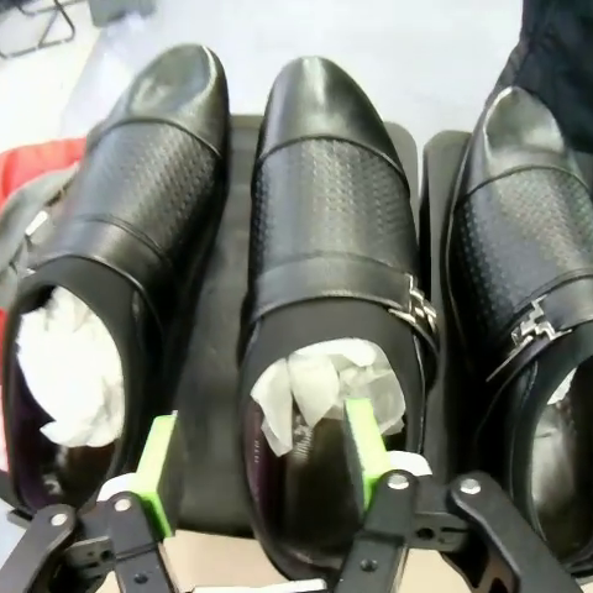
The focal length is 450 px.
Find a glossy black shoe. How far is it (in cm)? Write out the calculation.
Position in the image: (332, 243)
Edge pixels: (244, 318), (433, 322)
Apparent span = sqrt((433 - 244)^2 + (322 - 318)^2) = 189 px
Physical span ≈ 7.5 cm
Distance = focal length * physical span / apparent span = 450 * 7.5 / 189 = 17.9 cm
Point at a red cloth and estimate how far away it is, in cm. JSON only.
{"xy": [14, 167], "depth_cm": 54.9}
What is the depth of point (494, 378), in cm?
18.0
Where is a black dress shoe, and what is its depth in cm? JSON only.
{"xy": [126, 243], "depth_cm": 18.4}
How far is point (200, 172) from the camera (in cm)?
22.6
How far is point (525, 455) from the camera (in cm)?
15.8
